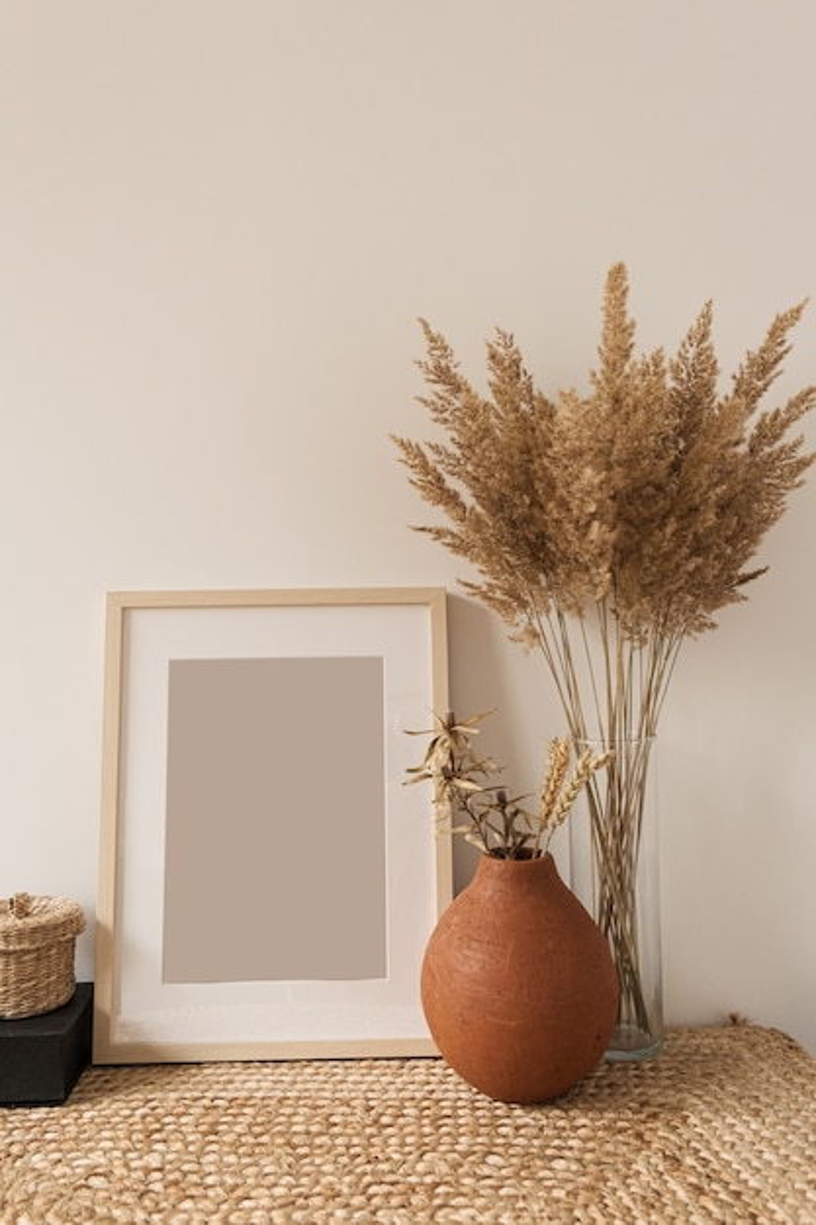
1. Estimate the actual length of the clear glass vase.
It measures roughly 28.8 cm.
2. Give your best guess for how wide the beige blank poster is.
I'd put it at 20.2 cm.
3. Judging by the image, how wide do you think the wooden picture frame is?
32.4 cm
